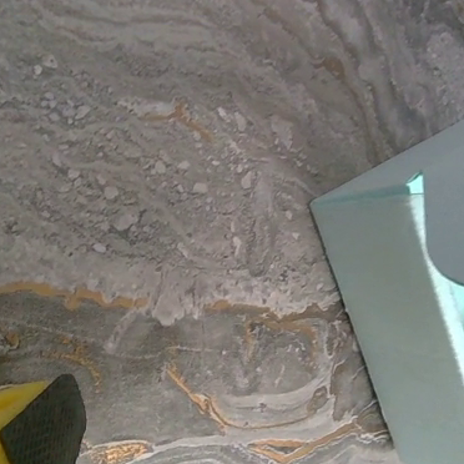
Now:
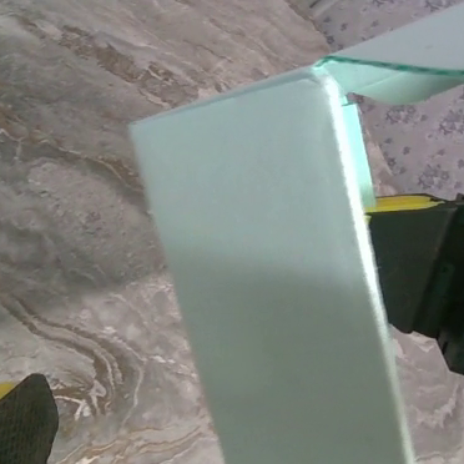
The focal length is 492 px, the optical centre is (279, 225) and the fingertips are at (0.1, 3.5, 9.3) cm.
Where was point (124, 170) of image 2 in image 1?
out of view
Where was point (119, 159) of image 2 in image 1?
out of view
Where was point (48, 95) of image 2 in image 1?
out of view
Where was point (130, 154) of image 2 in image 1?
out of view
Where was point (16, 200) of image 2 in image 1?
[413, 70]
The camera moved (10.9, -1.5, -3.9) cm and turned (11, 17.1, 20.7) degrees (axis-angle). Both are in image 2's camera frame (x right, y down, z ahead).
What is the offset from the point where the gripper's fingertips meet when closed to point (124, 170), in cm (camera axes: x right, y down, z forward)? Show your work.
In image 1: out of view, so can't triangulate
Estimated depth ≈ 31.3 cm
Right of the camera = (x - centre x) × depth / focal length = (124 - 279) × 31.3 / 492 = -9.9 cm
Down from the camera = (y - centre y) × depth / focal length = (170 - 225) × 31.3 / 492 = -3.5 cm
Offset = (right, down, depth) - fingertips = (-9.9, -3.5, 31.3) - (0.1, 3.5, 9.3) = (-10.0, -7.0, 22.0) cm
Between the fingers? no
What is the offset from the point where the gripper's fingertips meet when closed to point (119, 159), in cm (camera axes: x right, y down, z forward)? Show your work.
In image 1: out of view, so can't triangulate
Estimated depth ≈ 31.5 cm
Right of the camera = (x - centre x) × depth / focal length = (119 - 279) × 31.5 / 492 = -10.2 cm
Down from the camera = (y - centre y) × depth / focal length = (159 - 225) × 31.5 / 492 = -4.2 cm
Offset = (right, down, depth) - fingertips = (-10.2, -4.2, 31.5) - (0.1, 3.5, 9.3) = (-10.3, -7.7, 22.2) cm
Between the fingers? no
